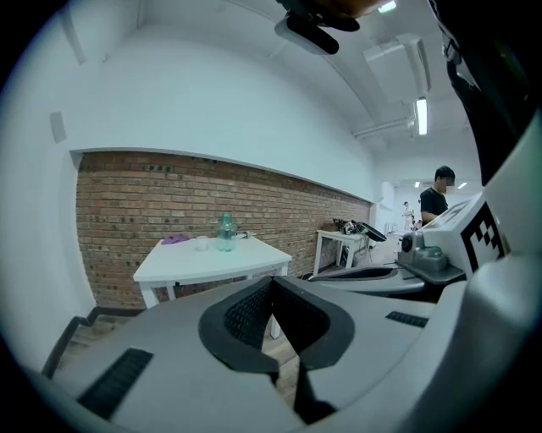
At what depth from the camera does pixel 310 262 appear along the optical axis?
185.7 centimetres

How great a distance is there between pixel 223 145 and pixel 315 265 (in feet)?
6.497

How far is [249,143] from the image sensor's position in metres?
1.041

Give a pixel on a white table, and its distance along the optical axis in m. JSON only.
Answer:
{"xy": [212, 259], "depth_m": 0.642}

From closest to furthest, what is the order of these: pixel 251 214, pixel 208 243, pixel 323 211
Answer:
pixel 208 243
pixel 251 214
pixel 323 211

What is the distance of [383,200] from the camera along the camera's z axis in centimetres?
338.9

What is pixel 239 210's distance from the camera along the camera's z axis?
1.188 metres

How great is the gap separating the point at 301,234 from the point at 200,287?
4.359ft

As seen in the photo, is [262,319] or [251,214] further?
[251,214]

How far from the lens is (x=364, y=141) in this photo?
8.842 ft

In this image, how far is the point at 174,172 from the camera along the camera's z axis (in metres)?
0.857

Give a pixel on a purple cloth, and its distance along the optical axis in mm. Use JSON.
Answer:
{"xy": [175, 238], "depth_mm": 826}

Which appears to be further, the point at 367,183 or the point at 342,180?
the point at 367,183

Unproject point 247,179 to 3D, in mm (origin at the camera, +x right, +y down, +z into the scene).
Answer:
(-226, -352, 1213)

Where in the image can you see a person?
(436, 199)

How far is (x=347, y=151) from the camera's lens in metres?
2.077

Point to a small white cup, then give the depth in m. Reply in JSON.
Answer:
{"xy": [201, 244], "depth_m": 0.719}

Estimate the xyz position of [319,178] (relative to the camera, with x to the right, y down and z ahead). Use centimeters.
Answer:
(65.4, -49.3, 161.3)

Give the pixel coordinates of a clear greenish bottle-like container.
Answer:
(224,232)

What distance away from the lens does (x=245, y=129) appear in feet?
3.289

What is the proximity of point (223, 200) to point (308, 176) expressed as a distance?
3.339ft

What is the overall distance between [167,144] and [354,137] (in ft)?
10.827
